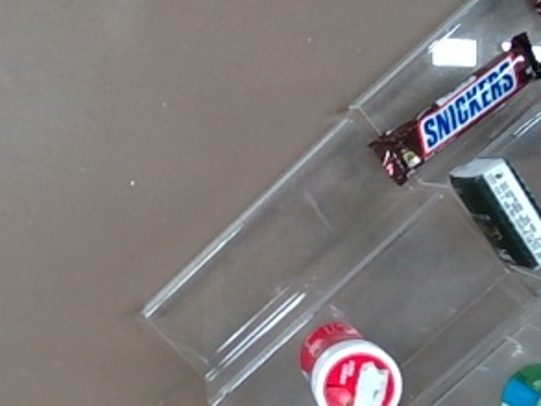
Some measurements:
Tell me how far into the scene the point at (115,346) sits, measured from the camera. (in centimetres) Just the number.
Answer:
59.4
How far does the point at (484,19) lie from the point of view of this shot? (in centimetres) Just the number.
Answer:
59.9
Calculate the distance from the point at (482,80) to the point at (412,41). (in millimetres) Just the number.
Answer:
99
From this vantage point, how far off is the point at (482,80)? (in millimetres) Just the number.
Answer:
519
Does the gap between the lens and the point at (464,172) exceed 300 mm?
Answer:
yep
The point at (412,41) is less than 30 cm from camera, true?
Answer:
nope
